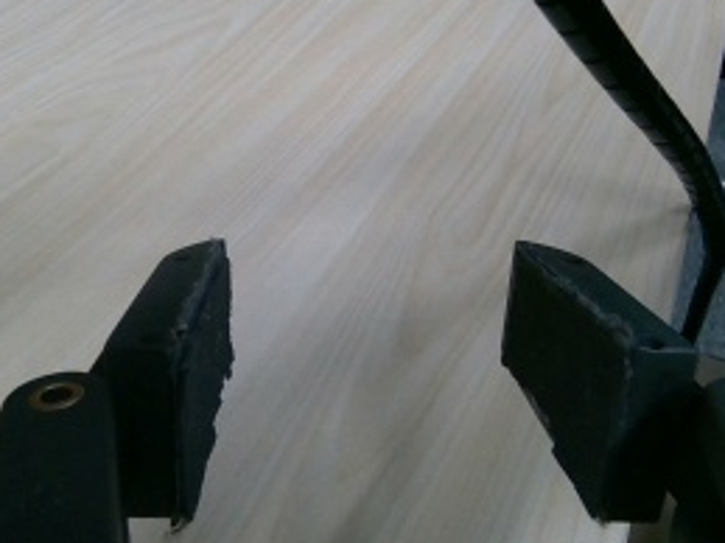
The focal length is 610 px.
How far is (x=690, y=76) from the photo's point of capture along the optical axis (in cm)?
30.6

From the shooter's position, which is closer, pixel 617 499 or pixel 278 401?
pixel 617 499

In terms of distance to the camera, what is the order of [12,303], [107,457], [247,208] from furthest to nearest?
[247,208] → [12,303] → [107,457]

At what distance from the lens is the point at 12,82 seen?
0.264 m

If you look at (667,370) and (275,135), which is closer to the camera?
(667,370)

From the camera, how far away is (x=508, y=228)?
0.227 meters

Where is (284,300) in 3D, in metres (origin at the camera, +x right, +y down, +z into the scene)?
(-0.026, 0.009, 0.197)

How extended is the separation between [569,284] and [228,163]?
0.585 ft

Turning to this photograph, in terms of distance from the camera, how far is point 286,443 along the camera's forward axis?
166mm

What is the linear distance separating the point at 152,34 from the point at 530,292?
0.272 m

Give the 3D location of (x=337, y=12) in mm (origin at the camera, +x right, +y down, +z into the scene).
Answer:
(-14, -141, 325)

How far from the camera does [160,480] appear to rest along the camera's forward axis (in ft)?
0.241

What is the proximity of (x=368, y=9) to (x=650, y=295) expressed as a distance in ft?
0.701

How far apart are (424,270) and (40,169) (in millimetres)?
153

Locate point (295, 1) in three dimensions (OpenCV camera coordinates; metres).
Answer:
(-0.038, -0.150, 0.330)

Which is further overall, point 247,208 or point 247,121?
point 247,121

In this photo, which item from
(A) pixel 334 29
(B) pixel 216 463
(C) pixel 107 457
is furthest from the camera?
(A) pixel 334 29

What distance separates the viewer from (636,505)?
7.9 centimetres

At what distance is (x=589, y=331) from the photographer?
8.1cm

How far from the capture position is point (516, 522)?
0.518ft

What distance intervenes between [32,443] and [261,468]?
0.356ft

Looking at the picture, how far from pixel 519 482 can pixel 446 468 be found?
1.9 cm

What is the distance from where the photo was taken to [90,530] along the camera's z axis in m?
0.050
